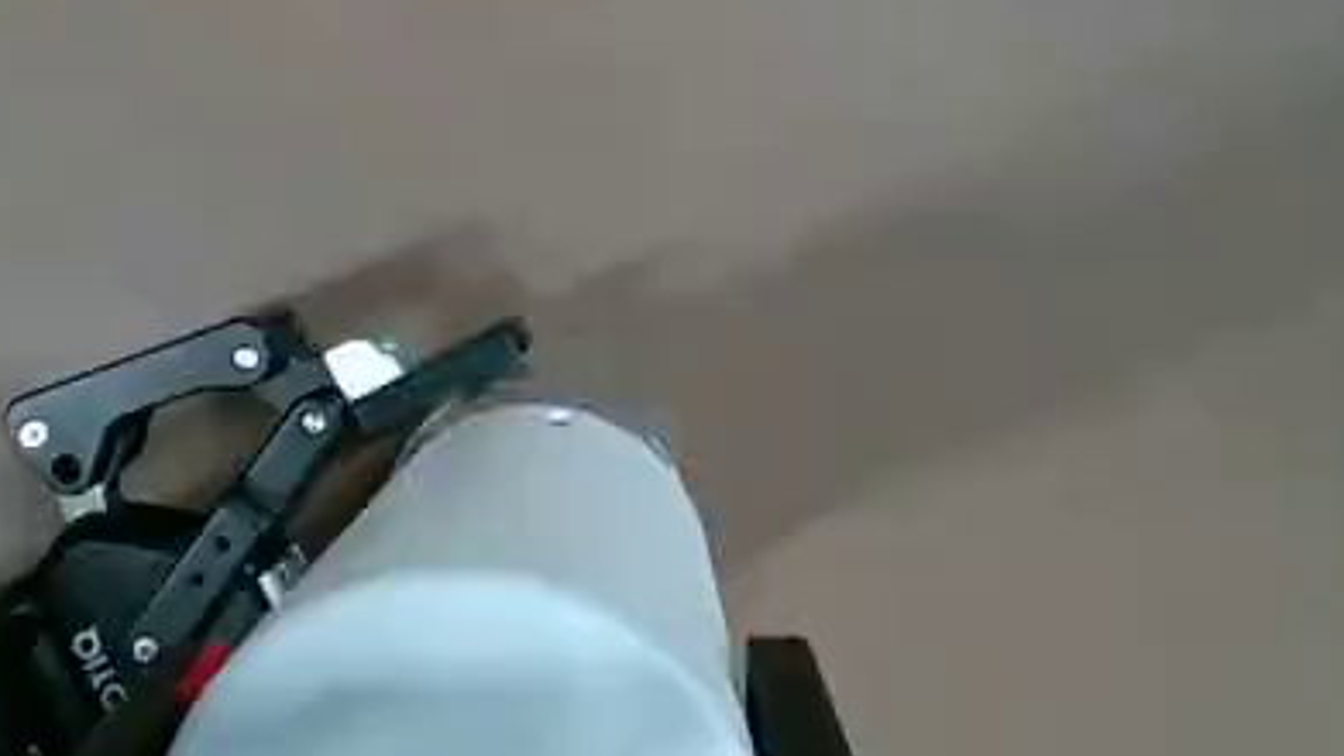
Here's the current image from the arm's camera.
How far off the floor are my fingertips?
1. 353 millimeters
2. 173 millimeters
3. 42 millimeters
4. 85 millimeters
2
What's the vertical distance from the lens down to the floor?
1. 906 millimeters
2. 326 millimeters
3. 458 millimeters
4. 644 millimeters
2
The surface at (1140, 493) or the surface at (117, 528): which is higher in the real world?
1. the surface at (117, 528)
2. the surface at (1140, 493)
1
